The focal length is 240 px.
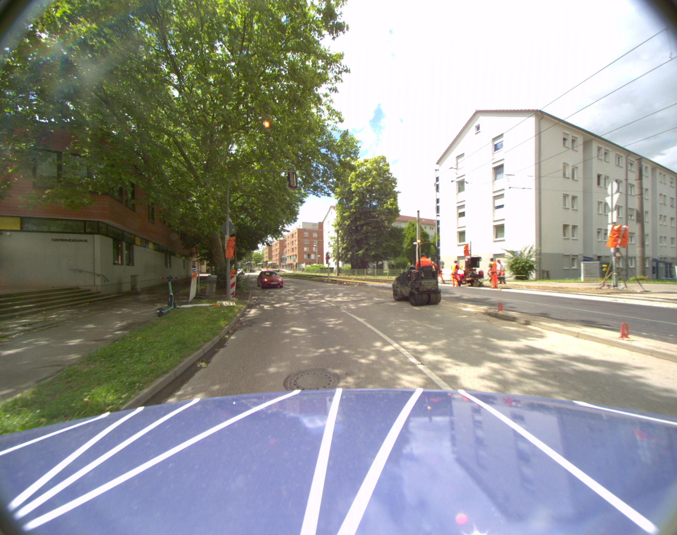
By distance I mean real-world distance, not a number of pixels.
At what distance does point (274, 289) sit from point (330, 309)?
425 inches

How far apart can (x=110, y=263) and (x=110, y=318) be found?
26.7 ft

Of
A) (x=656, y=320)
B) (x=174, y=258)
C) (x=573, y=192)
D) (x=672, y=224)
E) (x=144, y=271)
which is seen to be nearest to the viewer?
(x=656, y=320)

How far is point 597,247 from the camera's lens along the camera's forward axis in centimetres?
2385

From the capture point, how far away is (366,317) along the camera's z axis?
26.4 ft

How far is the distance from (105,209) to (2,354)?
33.8 feet

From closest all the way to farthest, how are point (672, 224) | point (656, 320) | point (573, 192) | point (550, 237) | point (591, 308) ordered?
point (656, 320), point (591, 308), point (550, 237), point (573, 192), point (672, 224)

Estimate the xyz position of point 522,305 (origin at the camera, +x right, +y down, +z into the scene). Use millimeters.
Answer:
(7122, 1370, 9278)

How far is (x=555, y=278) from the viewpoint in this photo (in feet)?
67.8

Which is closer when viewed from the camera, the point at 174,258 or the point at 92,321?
the point at 92,321

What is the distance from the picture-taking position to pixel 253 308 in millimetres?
10503

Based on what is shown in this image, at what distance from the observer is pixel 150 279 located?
2054 cm

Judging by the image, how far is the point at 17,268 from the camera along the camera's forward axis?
36.4 feet

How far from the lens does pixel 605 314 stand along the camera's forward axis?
7.27 metres

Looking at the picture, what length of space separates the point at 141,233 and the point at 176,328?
1503 cm

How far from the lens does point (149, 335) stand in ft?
18.2

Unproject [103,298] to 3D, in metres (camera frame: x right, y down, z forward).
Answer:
(-11.75, 1.42, 11.80)

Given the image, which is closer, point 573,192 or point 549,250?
point 549,250

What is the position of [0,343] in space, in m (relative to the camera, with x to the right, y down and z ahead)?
(-7.23, 1.56, 5.08)

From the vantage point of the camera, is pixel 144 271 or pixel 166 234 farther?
pixel 166 234

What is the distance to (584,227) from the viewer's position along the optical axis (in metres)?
24.1

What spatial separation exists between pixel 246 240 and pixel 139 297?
17.4m

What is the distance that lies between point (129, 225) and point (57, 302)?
665 centimetres
